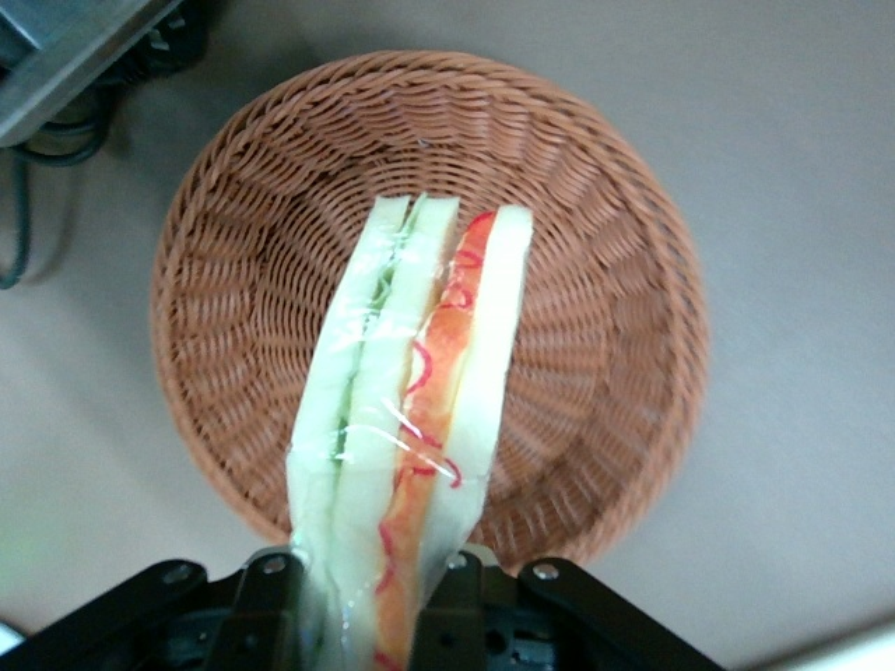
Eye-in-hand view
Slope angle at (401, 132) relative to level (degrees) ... 56
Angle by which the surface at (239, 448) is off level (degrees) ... 58
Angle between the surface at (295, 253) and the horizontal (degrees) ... 2
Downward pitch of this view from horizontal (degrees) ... 73
